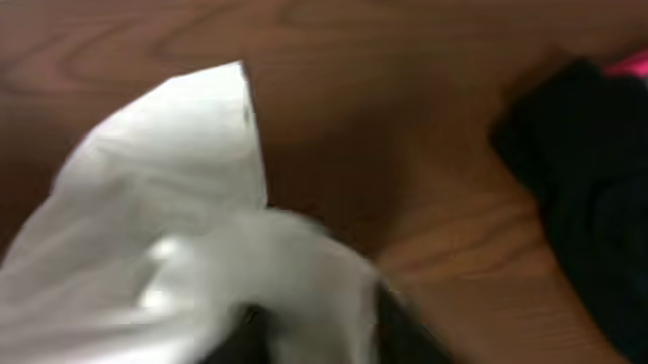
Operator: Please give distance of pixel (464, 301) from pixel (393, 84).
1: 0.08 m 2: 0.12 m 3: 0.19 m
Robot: 3: 0.19 m
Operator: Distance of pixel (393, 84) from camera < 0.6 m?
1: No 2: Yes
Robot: 2: Yes
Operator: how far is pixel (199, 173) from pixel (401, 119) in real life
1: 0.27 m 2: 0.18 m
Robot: 2: 0.18 m
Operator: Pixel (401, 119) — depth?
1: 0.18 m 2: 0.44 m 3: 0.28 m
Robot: 3: 0.28 m
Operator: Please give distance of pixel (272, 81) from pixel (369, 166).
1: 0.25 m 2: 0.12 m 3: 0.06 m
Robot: 2: 0.12 m
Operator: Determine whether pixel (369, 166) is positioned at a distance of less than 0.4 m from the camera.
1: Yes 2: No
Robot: 1: Yes
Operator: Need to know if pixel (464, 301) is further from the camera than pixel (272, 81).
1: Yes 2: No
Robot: 2: No
